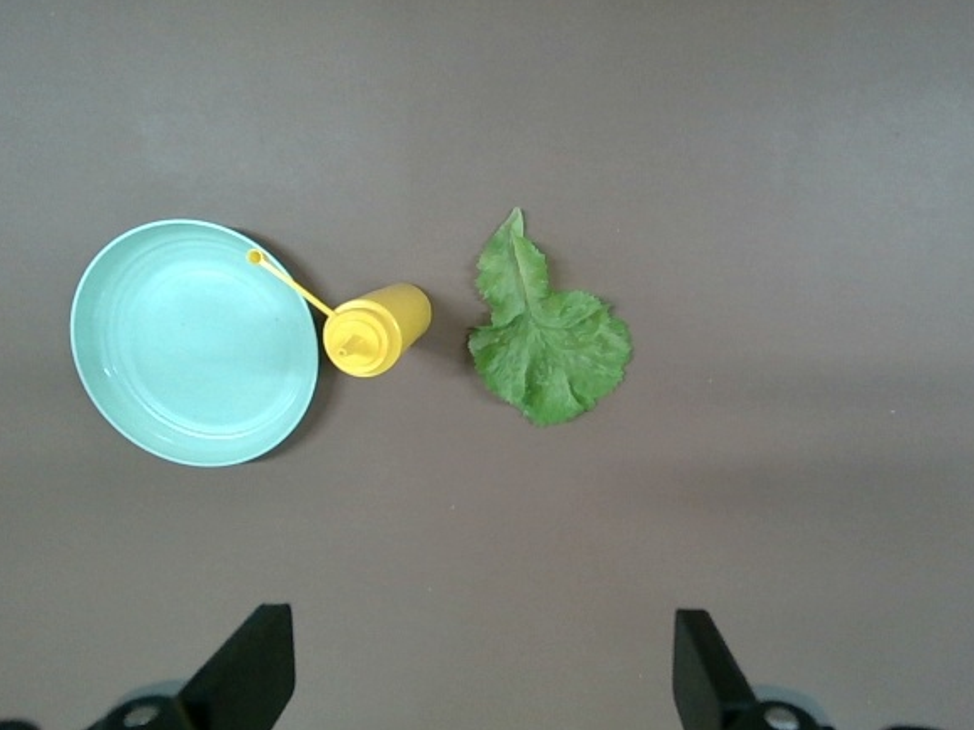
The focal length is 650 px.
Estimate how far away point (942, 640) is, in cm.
58.3
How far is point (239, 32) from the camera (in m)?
0.485
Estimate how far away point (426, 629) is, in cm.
59.2
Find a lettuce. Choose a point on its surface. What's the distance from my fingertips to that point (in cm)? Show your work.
Where the fingertips would meet: pixel (489, 623), depth ~ 16.4 cm
Lettuce: pixel (545, 340), depth ~ 52.1 cm
Ahead = object depth - fingertip depth = 52.1 - 16.4 = 35.7 cm
Right of the fingertips ~ 2.2 cm
Down from the fingertips ~ -9.6 cm
Straight-line distance = sqrt(ahead**2 + right**2 + down**2) = sqrt(35.7**2 + 2.2**2 + (-9.6)**2) = 37.0 cm
